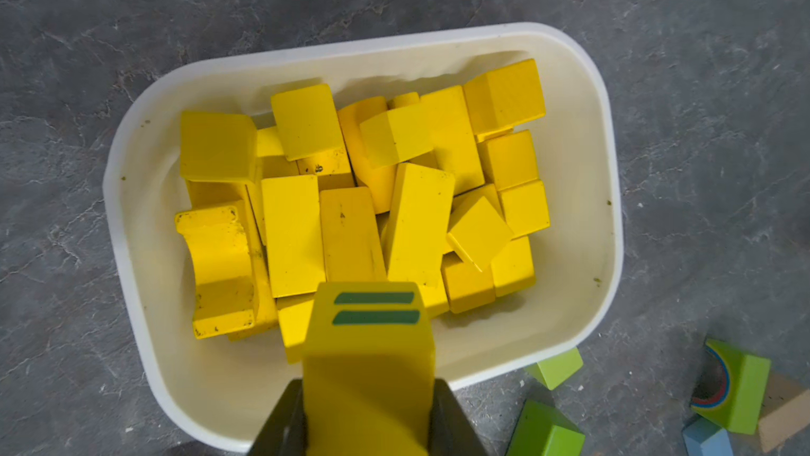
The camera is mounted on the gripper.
the white plastic tub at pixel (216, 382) approach depth from the jaw tips (mm)	57
the yellow block at pixel (368, 349) alignment move from the gripper axis (mm; count right and up as positive)	1, 26
distance from fingertips to the green block at pixel (545, 448) (mm)	214
left/right shift for the white plastic tub (mm; count right as positive)	-74
